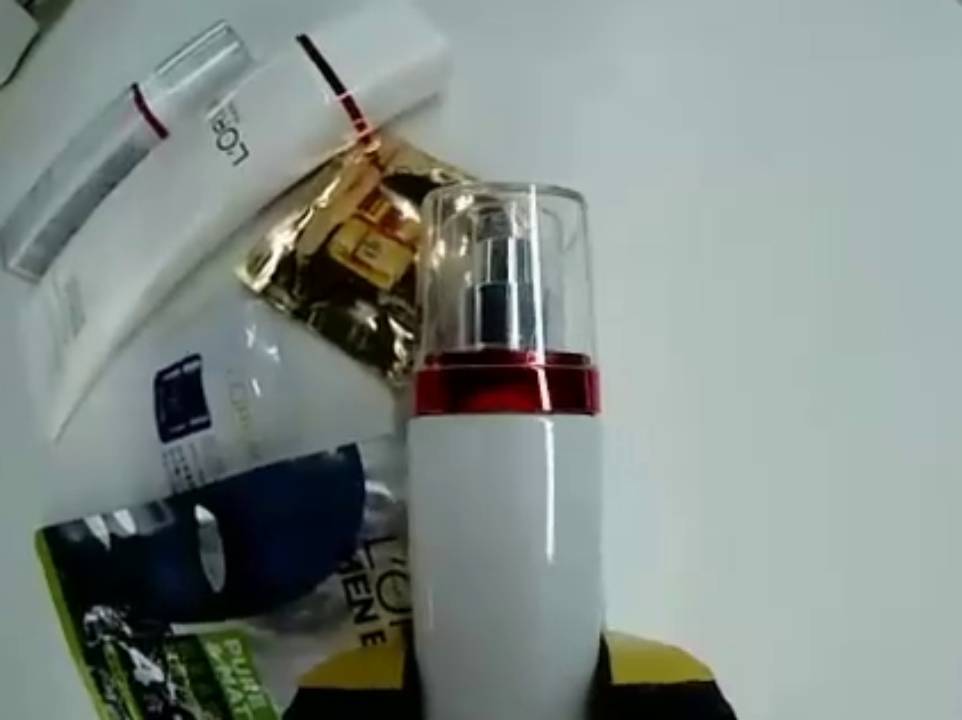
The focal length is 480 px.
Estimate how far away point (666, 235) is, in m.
0.132
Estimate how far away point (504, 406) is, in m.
0.086
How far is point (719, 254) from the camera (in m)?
0.132
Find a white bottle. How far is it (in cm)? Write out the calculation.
Pixel: (504, 427)
Endpoints: (411, 527), (600, 524)
Span in the image = sqrt((600 - 411)**2 + (527 - 524)**2) = 189 px
Actual span ~ 3.6 cm
Depth = focal length * actual span / span in the image = 480 * 3.6 / 189 = 9.1 cm
